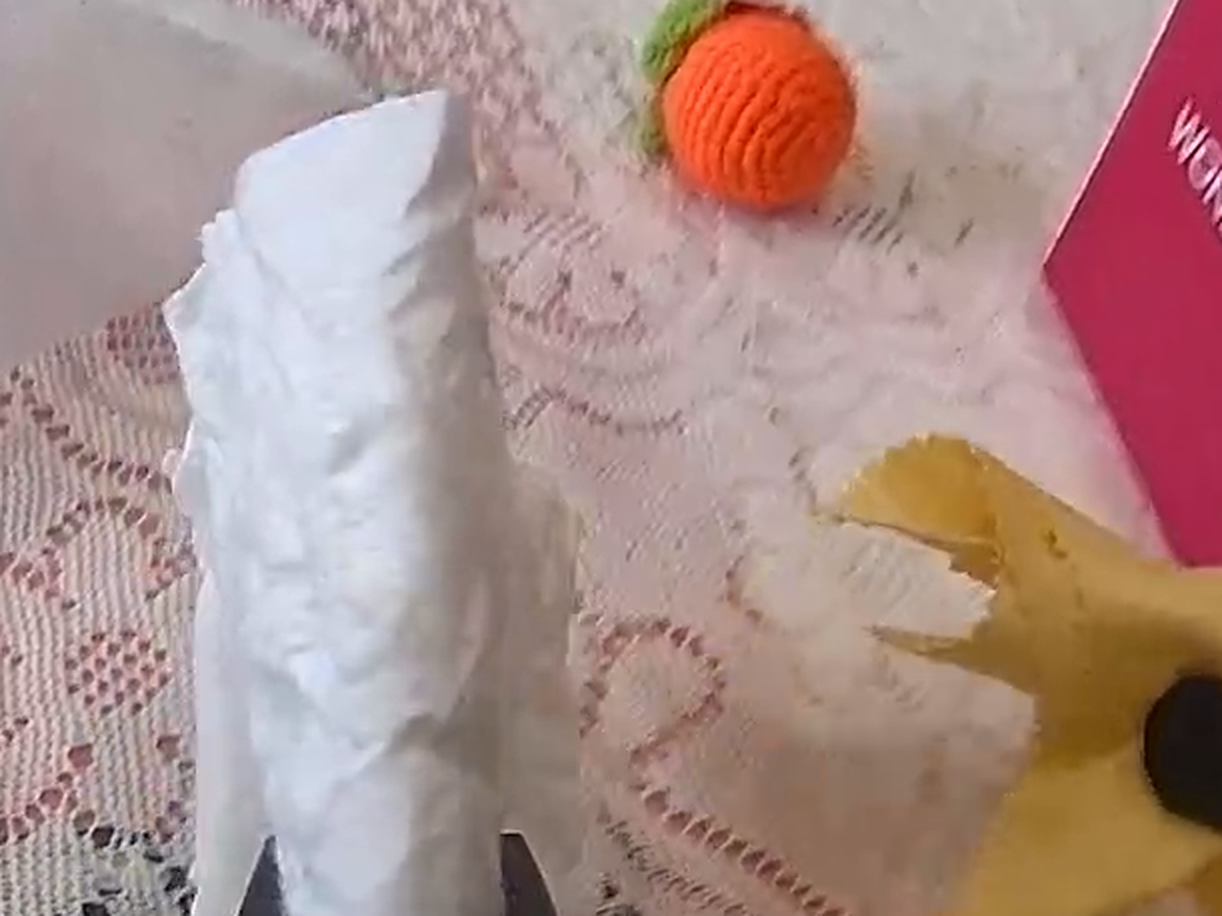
Question: Does the plush toy at [755, 107] measure less than 2 cm from side to side? Reply YES or NO.
Answer: NO

Question: Estimate the distance from the camera to the plush toy at [755, 107]. Measure in centimetres.
Answer: I'd estimate 29.5 cm.

